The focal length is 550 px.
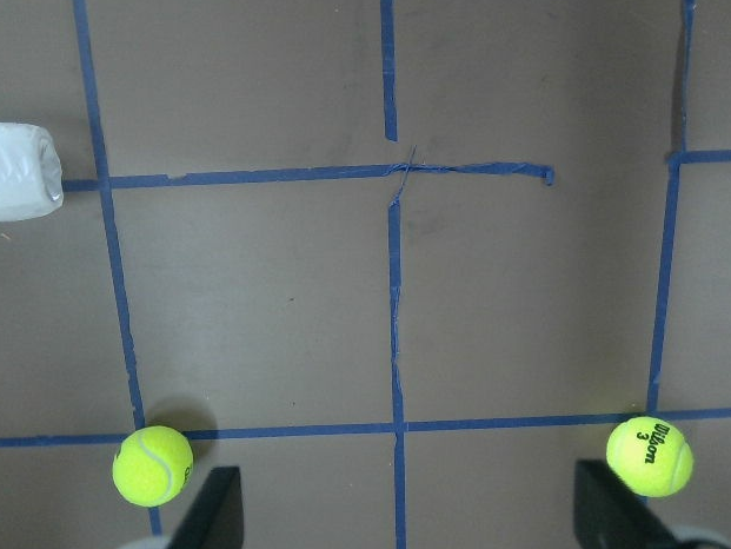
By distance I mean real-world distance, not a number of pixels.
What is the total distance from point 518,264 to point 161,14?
358 mm

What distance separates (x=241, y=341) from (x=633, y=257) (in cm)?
35.6

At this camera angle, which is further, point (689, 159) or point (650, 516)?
point (689, 159)

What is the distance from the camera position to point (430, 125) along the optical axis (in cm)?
45.3

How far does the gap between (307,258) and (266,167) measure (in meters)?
0.084

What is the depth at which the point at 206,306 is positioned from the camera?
0.489 m

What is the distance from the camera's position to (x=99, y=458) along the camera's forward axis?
0.524 m

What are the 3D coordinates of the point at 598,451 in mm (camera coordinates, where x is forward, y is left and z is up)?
(525, -224, -171)

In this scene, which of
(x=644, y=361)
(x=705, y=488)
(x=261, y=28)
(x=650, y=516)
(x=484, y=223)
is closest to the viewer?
(x=650, y=516)

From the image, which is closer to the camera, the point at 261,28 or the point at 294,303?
the point at 261,28

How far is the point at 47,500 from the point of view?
535mm

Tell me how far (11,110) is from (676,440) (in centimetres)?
62.1

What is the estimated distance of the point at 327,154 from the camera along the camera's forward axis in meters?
0.458

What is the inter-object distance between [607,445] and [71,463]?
1.667 ft

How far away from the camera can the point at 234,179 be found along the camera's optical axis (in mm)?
462

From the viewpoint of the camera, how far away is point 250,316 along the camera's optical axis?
1.611ft

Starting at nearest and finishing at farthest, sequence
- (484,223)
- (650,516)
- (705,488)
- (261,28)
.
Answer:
(650,516), (261,28), (484,223), (705,488)

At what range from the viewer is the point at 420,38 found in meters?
0.437

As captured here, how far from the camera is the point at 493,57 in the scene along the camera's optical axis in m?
0.441

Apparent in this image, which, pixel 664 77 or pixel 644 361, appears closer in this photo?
pixel 664 77

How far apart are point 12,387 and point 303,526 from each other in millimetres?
307

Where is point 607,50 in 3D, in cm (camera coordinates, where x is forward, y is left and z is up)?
(43.9, -19.4, 18.0)

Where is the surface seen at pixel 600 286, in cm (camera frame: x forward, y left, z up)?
(48.6, -20.9, -1.1)
